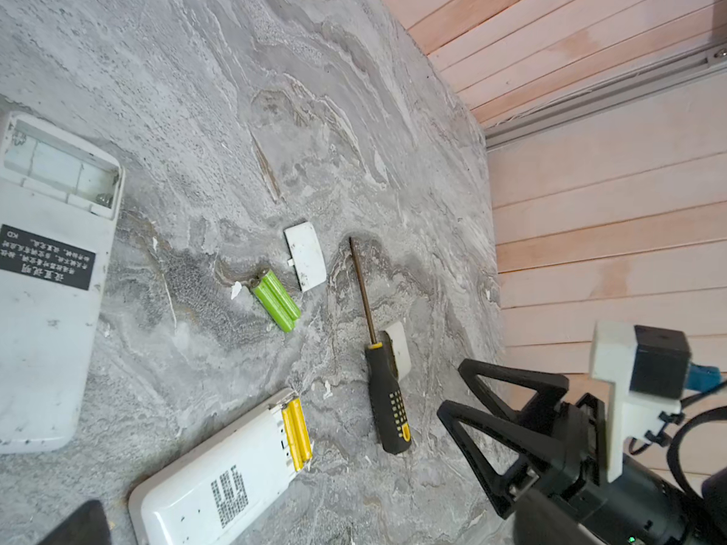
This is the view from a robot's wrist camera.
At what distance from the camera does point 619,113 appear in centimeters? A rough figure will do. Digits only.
80
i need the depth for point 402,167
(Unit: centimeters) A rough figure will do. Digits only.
51
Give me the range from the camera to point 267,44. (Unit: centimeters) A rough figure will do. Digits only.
33
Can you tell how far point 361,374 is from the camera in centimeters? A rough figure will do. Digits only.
38
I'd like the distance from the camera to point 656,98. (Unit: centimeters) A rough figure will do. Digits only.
77
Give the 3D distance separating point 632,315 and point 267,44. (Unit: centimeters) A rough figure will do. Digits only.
70
